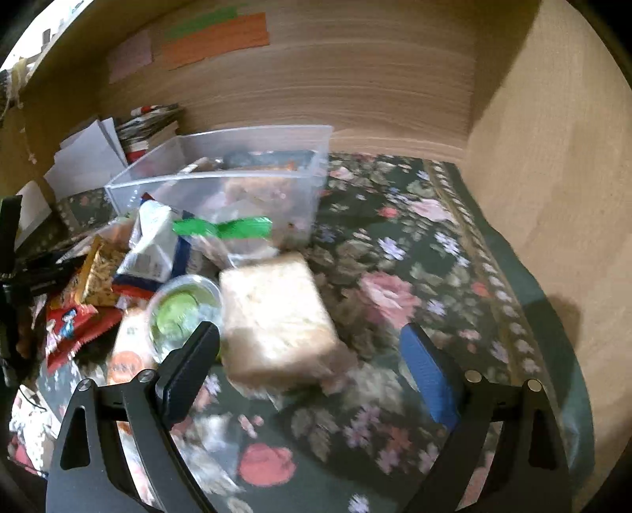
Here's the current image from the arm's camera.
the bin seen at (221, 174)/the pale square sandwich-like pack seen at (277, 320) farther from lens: The bin.
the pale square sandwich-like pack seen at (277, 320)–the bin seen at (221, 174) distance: 0.132 metres.
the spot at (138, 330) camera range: 0.128 metres.
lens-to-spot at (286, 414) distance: 0.112 metres.
